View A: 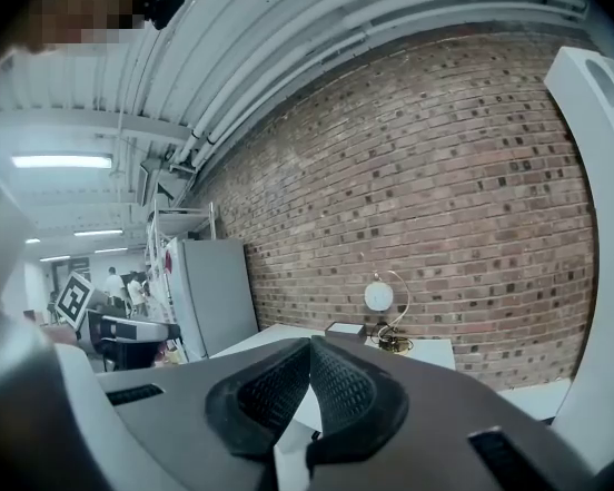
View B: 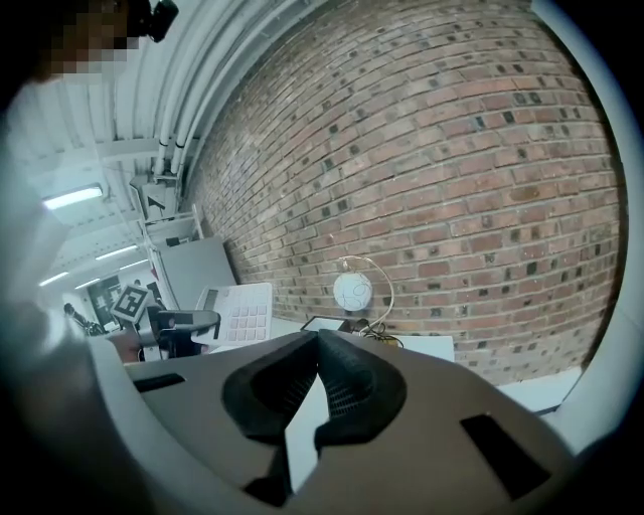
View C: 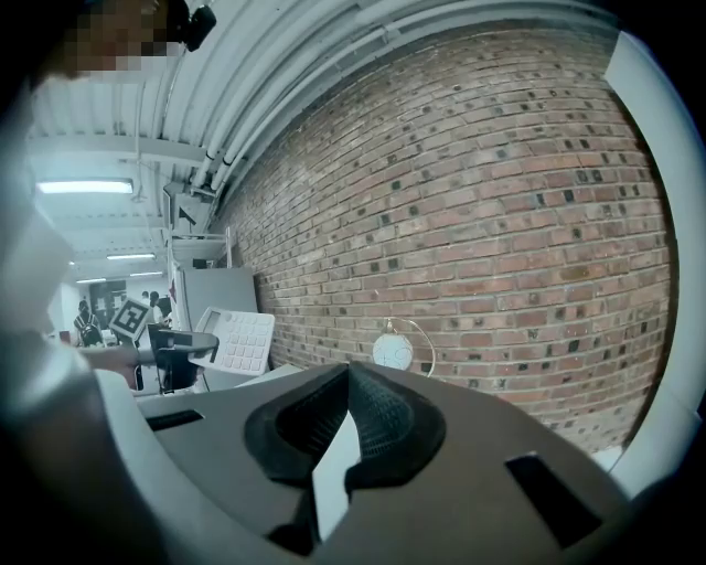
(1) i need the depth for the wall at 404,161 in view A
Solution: 705 millimeters
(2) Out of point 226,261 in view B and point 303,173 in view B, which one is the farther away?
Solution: point 226,261 in view B
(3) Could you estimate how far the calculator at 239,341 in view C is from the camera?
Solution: 270 millimeters
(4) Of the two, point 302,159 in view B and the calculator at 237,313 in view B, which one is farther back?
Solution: point 302,159 in view B
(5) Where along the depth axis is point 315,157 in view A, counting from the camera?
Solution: 1007 millimeters
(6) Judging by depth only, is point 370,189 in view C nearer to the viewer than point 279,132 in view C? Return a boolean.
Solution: true
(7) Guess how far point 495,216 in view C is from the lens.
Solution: 402 millimeters
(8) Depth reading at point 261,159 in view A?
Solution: 1311 millimeters
